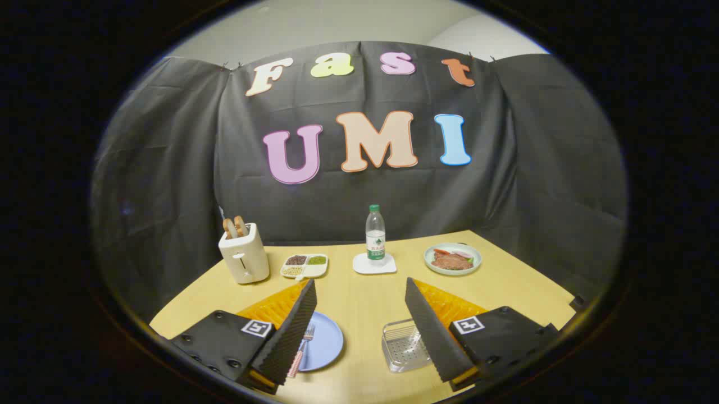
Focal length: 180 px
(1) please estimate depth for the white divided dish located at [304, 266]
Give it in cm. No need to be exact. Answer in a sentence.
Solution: The white divided dish located at [304, 266] lies at roughly 58 cm from the camera.
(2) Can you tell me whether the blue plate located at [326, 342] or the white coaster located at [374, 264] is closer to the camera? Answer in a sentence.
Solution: Looking at the blue plate located at [326, 342] and the white coaster located at [374, 264], what sits nearer the lens is the blue plate.
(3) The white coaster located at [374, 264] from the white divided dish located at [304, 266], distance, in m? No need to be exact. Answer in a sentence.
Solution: The white coaster located at [374, 264] and the white divided dish located at [304, 266] sit about 0.24 m from each other.
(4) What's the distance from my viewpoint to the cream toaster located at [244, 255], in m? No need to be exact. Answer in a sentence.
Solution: The cream toaster located at [244, 255] is at a depth of 0.44 m.
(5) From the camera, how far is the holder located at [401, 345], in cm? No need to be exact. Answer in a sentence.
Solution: The holder located at [401, 345] appears at a camera distance of 25 cm.
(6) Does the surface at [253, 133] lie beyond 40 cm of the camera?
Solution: Yep.
